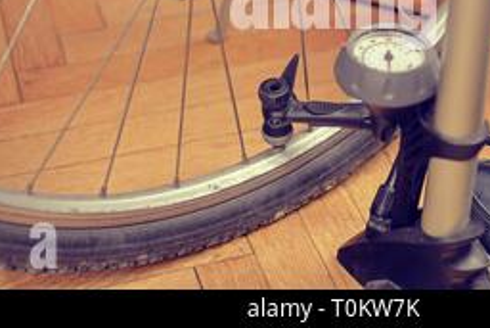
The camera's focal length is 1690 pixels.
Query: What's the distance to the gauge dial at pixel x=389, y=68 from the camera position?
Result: 1.13 m
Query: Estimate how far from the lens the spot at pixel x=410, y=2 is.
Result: 1.53 m
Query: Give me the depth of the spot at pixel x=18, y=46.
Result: 1.49 m
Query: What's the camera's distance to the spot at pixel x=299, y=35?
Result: 1.52 m
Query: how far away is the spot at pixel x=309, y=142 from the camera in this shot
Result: 1.32 m
